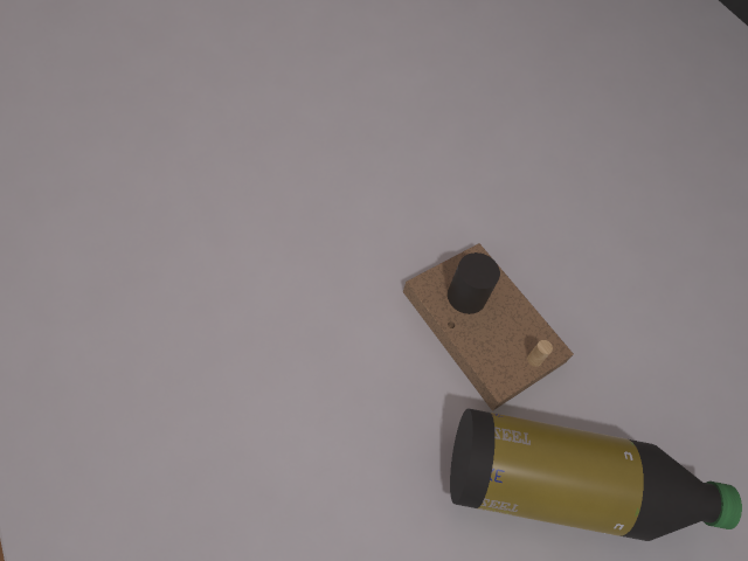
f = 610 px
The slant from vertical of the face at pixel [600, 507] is 43°.
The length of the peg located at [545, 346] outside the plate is 1 inch.
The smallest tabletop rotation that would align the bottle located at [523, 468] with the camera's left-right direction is 9°.
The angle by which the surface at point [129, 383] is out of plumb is 90°.
